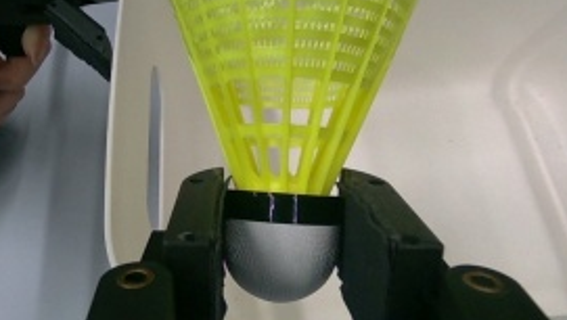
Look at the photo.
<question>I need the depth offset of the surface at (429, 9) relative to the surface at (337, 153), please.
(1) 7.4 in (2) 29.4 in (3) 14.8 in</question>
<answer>(1)</answer>
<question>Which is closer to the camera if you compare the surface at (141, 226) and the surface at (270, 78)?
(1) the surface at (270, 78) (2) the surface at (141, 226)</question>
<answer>(1)</answer>
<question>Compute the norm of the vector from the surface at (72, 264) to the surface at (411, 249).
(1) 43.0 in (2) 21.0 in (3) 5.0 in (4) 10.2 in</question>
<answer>(4)</answer>
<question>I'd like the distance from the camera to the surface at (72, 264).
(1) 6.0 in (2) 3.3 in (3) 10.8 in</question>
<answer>(3)</answer>
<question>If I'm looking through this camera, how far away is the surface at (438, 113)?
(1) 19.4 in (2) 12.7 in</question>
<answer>(2)</answer>
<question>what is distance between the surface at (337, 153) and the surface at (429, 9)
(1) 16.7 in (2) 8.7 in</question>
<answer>(2)</answer>
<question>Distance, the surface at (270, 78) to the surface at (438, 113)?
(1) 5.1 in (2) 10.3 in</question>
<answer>(2)</answer>
